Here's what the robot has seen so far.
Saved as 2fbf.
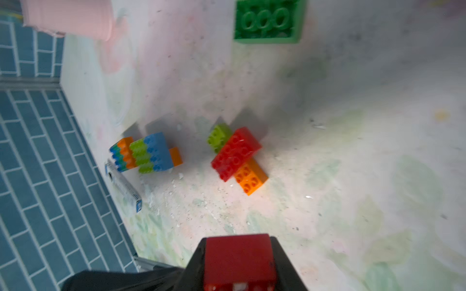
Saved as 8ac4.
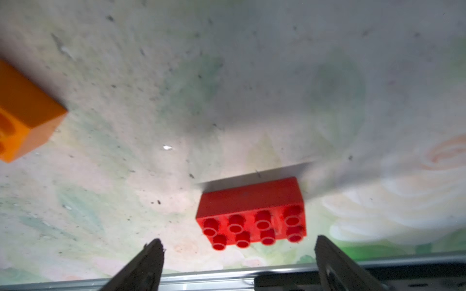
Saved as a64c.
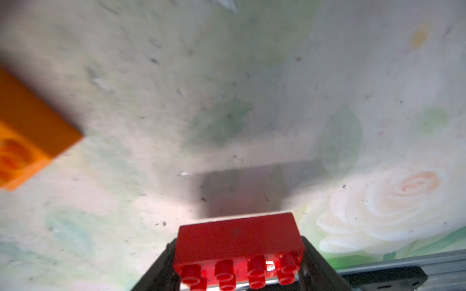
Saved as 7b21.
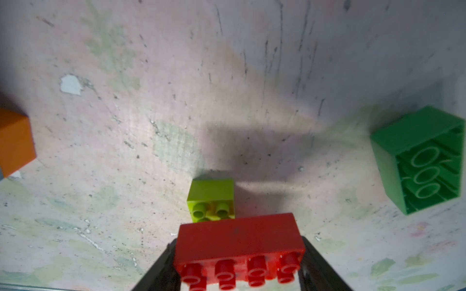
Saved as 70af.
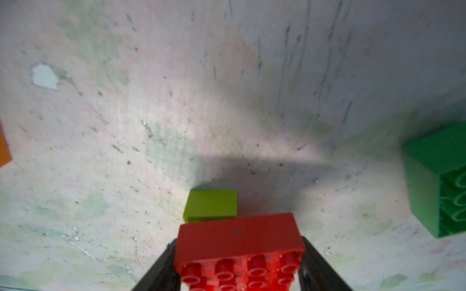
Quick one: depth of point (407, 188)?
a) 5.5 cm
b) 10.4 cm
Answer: b)
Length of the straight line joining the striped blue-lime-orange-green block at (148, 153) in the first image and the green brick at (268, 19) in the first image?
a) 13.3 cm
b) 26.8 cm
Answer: b)
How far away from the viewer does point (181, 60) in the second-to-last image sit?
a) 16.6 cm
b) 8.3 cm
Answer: b)
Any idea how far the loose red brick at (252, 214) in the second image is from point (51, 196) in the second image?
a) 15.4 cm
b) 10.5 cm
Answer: a)
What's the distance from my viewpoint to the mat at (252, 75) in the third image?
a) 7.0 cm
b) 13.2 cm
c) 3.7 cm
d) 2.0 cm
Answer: a)
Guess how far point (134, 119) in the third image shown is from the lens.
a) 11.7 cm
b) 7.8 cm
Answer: b)
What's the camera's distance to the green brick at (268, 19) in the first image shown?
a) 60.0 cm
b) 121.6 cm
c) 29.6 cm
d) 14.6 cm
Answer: d)
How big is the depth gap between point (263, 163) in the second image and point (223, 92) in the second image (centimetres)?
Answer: 2.0 cm.
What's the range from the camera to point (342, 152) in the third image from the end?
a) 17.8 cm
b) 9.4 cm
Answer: b)
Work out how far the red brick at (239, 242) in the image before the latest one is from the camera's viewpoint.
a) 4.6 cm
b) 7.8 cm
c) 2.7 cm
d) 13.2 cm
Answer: b)
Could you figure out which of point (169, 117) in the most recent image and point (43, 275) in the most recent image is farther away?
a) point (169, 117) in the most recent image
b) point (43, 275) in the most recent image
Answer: b)
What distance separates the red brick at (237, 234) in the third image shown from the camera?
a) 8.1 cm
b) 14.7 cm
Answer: a)
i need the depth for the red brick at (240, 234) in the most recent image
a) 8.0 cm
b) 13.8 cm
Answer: a)
